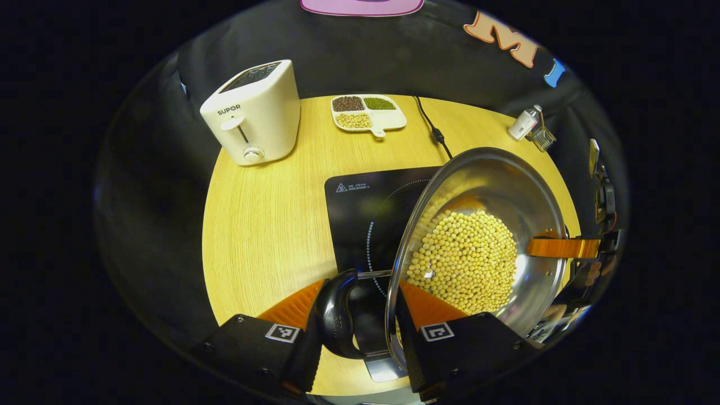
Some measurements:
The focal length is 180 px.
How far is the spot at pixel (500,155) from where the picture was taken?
That's 142 mm.
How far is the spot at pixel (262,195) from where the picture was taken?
That's 245 mm.
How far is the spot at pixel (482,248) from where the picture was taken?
That's 184 mm.
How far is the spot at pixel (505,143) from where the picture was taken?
That's 392 mm.
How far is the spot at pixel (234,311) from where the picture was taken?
That's 164 mm.
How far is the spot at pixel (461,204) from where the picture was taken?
That's 193 mm.
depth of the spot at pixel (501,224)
About 199 mm.
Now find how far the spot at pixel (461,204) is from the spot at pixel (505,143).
About 445 mm apart.
